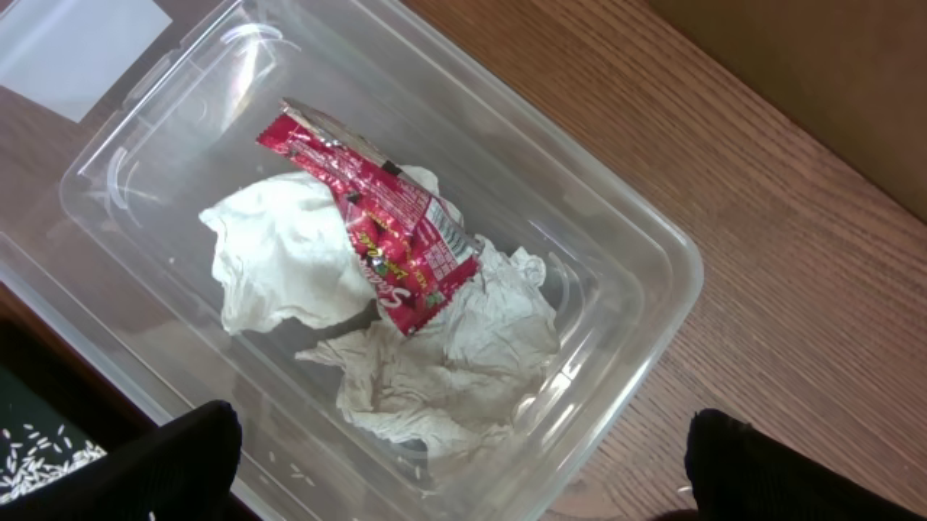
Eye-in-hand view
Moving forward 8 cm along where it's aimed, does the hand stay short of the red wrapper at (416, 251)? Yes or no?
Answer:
yes
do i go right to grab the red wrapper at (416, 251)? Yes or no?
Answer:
no
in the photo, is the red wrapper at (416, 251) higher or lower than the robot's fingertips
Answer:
higher
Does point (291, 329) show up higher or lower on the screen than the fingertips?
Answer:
higher
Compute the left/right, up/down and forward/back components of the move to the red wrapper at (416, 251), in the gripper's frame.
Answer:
2.5 cm left, 3.2 cm down, 15.4 cm forward
